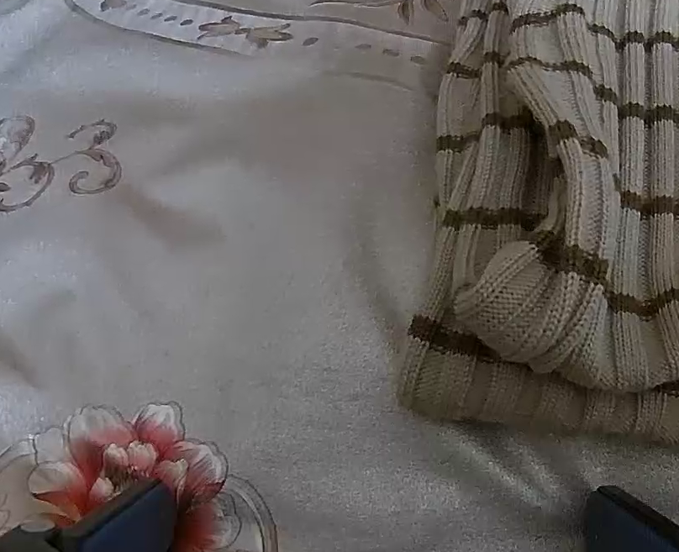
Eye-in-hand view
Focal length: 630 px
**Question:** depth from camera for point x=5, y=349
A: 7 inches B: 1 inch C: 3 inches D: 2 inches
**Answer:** A

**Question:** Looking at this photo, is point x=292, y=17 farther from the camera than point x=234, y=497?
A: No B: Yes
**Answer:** B

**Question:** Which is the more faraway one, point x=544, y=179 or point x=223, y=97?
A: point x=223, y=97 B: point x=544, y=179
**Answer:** A

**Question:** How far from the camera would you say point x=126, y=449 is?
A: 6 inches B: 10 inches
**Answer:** A

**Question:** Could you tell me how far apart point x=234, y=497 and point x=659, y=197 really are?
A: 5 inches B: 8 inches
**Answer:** A

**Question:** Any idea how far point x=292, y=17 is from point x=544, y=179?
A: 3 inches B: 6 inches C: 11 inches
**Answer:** B

